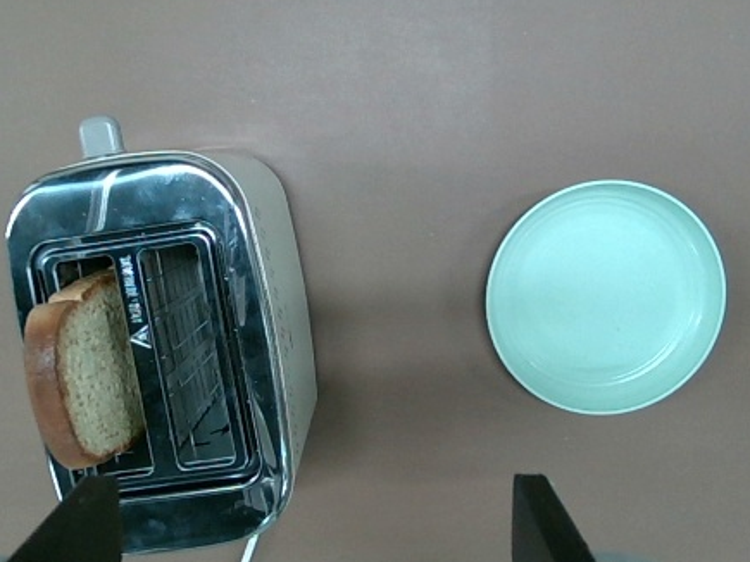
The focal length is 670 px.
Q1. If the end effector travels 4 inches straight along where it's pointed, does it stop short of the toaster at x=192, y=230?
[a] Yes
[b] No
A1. a

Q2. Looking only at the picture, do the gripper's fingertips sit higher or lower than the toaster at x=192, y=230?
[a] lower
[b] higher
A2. a

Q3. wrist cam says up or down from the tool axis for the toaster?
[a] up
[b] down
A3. a

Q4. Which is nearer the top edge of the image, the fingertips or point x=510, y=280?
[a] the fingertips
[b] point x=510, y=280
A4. b

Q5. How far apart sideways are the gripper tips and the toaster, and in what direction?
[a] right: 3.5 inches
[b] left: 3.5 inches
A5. b

